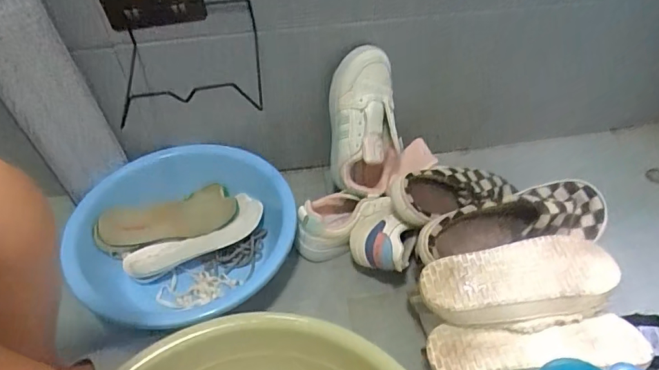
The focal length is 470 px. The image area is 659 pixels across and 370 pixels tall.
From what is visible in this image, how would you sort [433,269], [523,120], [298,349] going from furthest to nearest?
[523,120] → [433,269] → [298,349]

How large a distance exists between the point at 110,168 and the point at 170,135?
30.3cm

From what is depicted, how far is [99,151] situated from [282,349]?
445 mm

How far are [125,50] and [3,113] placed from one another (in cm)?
18.2

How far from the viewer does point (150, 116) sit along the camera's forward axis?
0.992 m

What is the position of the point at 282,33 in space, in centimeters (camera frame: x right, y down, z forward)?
(-7.2, -23.4, 73.3)

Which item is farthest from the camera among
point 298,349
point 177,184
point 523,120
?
point 523,120

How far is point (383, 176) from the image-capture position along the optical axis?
2.580ft

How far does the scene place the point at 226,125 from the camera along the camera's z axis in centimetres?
102.6

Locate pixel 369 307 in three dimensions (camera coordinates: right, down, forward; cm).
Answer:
(6.2, 18.9, 73.4)

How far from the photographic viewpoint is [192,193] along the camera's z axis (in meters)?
0.836

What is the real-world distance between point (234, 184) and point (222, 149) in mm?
64

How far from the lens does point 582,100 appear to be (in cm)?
89.3

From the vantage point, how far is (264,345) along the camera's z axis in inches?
21.29

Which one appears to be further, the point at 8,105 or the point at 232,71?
the point at 232,71

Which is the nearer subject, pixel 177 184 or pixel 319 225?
pixel 319 225

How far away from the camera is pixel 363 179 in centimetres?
77.8

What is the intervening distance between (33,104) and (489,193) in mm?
690

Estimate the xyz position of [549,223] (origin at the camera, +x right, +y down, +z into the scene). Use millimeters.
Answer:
(297, 53, 640)

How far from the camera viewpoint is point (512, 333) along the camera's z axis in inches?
22.36

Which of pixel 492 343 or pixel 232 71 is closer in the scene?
pixel 492 343

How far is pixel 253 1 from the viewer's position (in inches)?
26.25

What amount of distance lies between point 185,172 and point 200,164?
29 millimetres
